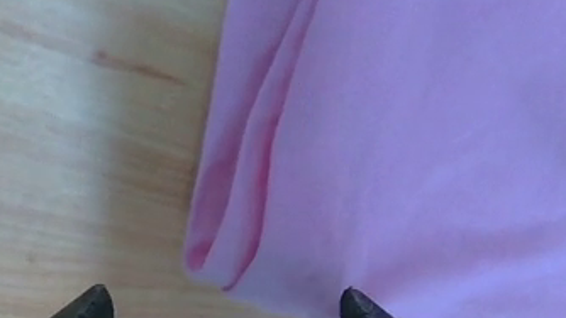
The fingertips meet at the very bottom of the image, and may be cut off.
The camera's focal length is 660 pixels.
left or right of the jaws: the pink cloth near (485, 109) right
How far ahead of your fingertips is the pink cloth, counting only the way the gripper faces, in cm? roughly 3.4 cm
